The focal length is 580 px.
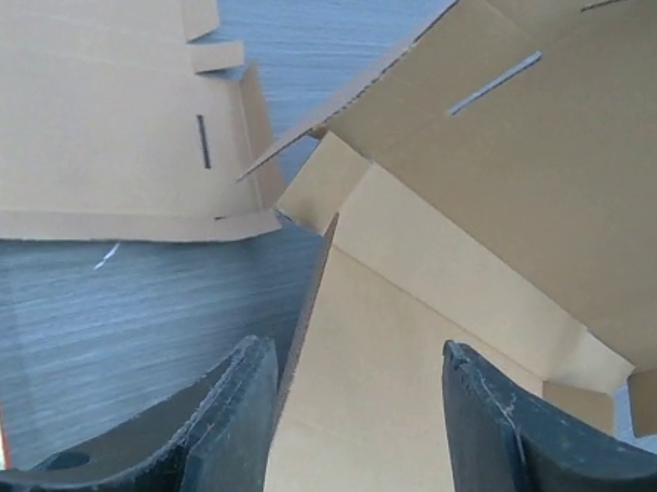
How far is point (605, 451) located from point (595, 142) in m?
0.283

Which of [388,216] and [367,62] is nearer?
[388,216]

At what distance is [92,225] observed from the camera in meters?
0.376

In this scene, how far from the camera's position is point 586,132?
0.314 m

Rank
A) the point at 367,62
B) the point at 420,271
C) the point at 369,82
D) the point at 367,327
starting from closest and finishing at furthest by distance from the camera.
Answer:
the point at 369,82 < the point at 367,327 < the point at 420,271 < the point at 367,62

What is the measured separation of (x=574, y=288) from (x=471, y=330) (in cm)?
8.9

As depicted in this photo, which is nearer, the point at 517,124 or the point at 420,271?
the point at 517,124

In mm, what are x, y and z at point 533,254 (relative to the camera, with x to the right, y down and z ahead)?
(149, 7, 413)

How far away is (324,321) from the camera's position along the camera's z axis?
13.45 inches

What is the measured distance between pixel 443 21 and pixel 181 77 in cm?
25.0

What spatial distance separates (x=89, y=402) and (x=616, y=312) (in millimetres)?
383

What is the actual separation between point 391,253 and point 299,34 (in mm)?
255

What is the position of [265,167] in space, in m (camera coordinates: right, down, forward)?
(-0.047, -0.059, 0.451)

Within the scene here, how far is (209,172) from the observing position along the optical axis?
43.1 cm

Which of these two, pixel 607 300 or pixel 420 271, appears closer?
pixel 420 271

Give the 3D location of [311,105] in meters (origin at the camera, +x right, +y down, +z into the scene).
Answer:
(-0.013, -0.119, 0.505)

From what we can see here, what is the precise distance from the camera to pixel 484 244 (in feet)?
1.365

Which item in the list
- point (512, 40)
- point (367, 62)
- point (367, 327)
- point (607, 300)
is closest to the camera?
point (512, 40)

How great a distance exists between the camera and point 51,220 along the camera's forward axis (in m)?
0.367

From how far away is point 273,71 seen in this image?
502mm

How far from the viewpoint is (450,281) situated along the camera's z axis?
0.408 meters

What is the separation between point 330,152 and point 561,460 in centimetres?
29.2

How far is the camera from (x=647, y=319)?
443 millimetres
